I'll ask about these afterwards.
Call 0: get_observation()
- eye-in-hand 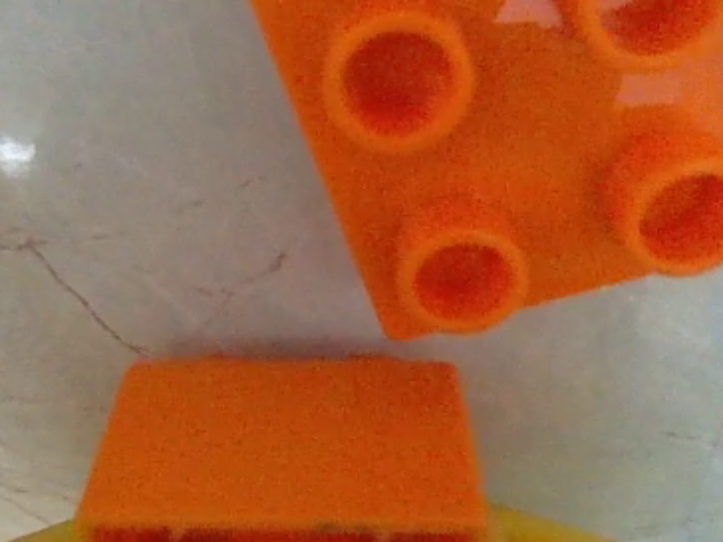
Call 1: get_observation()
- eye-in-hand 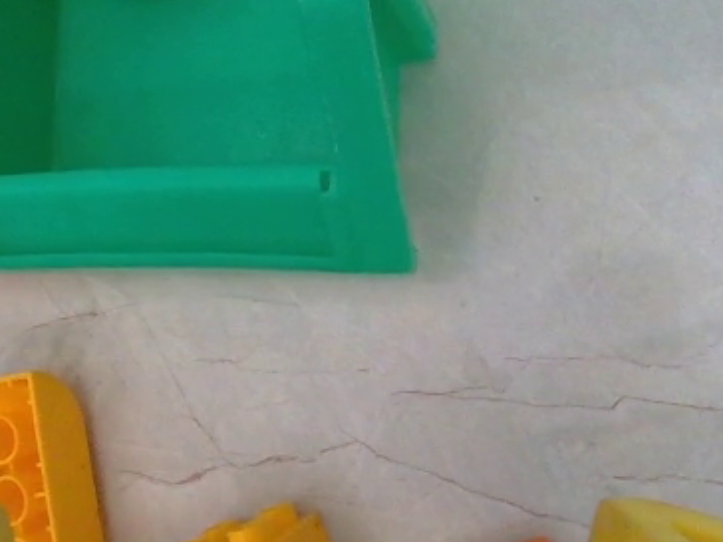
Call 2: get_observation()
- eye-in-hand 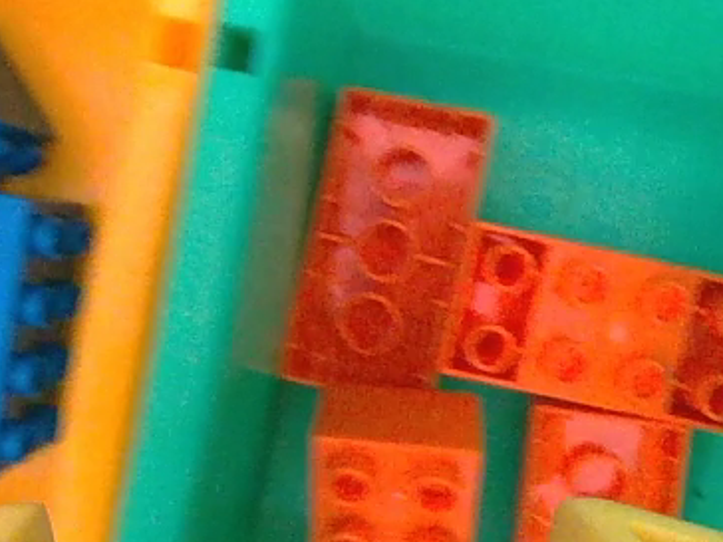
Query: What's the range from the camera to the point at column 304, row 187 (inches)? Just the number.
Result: 6.0
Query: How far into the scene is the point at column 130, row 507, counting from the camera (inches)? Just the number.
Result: 4.5
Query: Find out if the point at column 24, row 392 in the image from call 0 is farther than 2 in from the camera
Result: Yes.
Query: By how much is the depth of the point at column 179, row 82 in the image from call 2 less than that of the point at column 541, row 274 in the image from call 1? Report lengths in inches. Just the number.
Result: 2.8
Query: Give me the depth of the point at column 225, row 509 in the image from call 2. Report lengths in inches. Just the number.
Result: 5.6
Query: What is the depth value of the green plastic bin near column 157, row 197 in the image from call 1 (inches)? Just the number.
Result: 6.3
